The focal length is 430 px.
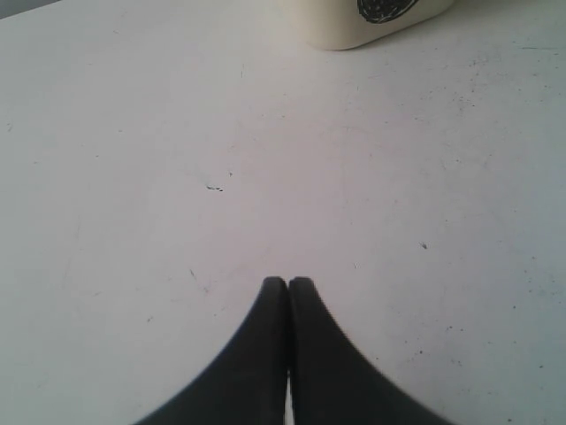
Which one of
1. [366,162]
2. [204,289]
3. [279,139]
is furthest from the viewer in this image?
[279,139]

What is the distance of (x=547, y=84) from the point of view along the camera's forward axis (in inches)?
12.25

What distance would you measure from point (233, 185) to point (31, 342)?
0.153 metres

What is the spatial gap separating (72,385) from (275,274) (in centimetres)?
12.2

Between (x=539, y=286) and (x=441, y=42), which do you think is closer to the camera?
(x=539, y=286)

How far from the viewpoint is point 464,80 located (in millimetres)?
332

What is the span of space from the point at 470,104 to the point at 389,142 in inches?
2.61

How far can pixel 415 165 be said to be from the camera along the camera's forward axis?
28.6 centimetres

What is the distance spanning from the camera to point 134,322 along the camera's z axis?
0.250m

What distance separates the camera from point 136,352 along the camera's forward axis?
237mm

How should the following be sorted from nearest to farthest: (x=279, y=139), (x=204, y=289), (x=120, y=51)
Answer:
(x=204, y=289)
(x=279, y=139)
(x=120, y=51)

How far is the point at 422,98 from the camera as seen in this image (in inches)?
12.92

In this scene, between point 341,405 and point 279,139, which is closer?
point 341,405

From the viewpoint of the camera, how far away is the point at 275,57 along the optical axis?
0.406 metres

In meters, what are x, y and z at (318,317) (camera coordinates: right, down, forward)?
(0.008, 0.026, 0.092)

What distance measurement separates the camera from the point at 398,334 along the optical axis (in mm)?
215

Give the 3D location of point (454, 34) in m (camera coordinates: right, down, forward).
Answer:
(0.146, -0.134, 0.372)

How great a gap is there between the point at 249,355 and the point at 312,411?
1.9 centimetres

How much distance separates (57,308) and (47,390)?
0.166 ft

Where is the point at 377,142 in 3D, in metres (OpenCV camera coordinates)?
(0.067, -0.035, 0.307)

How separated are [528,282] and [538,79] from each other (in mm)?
171

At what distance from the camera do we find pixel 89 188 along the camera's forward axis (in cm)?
33.9
